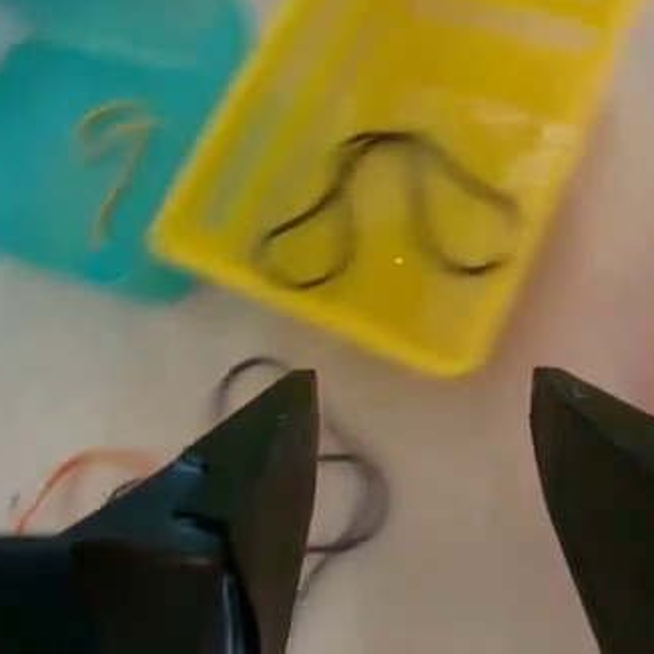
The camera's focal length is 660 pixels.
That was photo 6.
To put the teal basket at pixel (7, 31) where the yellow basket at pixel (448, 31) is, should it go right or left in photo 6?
right
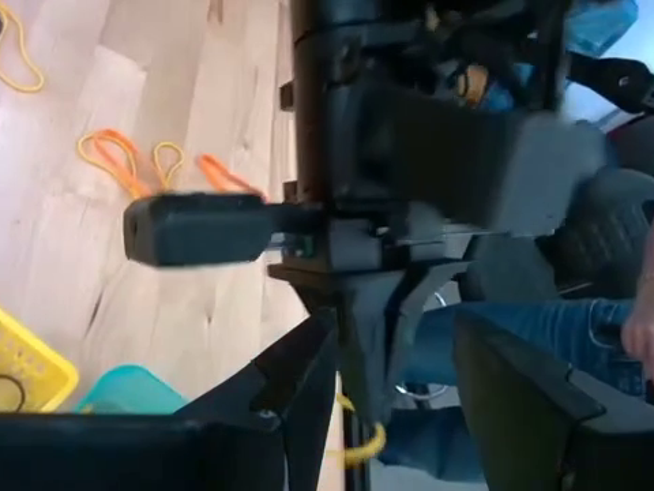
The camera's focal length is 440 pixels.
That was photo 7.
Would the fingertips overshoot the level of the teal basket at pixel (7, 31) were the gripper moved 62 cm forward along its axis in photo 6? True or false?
true
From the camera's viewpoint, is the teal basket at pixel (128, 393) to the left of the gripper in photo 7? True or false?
true
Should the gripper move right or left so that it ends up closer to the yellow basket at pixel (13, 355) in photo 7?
left
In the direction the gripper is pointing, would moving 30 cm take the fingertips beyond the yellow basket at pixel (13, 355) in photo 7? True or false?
true
